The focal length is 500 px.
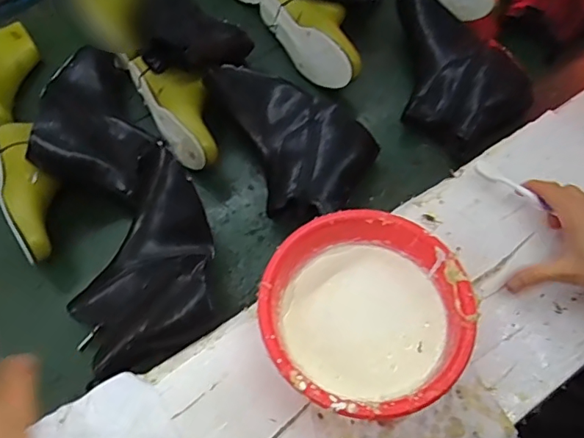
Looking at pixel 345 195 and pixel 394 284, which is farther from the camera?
pixel 345 195

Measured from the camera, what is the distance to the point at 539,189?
54.4 cm

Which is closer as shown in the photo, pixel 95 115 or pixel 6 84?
pixel 95 115

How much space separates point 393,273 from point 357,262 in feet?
0.126

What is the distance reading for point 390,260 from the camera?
520 millimetres

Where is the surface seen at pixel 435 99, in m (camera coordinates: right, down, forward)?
(0.191, -0.158, 0.659)

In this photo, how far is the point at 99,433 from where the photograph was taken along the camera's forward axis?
1.524 feet

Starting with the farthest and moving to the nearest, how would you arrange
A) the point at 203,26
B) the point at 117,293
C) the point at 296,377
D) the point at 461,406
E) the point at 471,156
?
the point at 203,26 > the point at 471,156 > the point at 117,293 > the point at 461,406 > the point at 296,377

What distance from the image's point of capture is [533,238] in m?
0.547

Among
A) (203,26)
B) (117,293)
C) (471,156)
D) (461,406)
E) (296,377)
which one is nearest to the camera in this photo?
(296,377)

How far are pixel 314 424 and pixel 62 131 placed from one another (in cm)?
45.7

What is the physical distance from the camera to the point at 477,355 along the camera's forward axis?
50.0cm

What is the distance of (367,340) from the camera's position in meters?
0.484

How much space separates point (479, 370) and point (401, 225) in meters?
0.161

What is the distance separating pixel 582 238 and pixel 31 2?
92.4 cm

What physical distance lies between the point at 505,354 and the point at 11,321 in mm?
549

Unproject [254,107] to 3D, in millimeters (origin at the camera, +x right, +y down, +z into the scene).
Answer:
(-49, -145, 650)

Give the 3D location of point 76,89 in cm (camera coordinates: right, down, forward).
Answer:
(-28.3, -17.1, 65.6)

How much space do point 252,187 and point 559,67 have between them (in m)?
0.476

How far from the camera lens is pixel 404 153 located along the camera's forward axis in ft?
2.169

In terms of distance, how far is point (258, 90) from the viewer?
2.111ft

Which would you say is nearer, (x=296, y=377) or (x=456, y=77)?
(x=296, y=377)

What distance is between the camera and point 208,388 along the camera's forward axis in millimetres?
492
